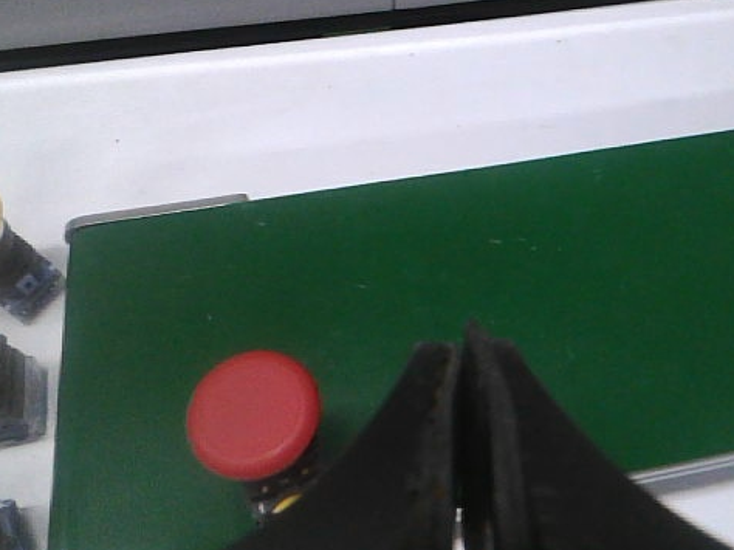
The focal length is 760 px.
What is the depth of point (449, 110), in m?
0.456
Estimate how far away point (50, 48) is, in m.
0.462
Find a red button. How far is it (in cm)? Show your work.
Pixel: (251, 420)
Edge pixels: (210, 372), (296, 458)
Size in pixels = sqrt((296 - 210)**2 + (458 - 372)**2) = 122 px
True size ~ 4.0 cm
Distance = focal length * true size / size in pixels = 760 * 4.0 / 122 = 24.9 cm
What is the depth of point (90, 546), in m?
0.270
